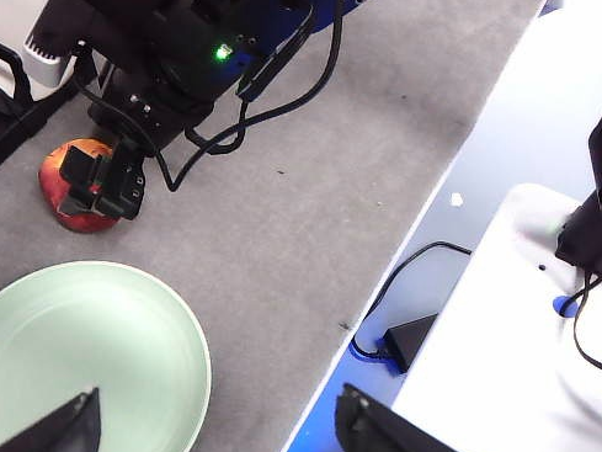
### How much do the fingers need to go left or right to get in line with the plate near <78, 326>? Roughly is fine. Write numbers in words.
left: eleven centimetres

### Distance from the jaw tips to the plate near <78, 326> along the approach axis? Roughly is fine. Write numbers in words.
thirty centimetres

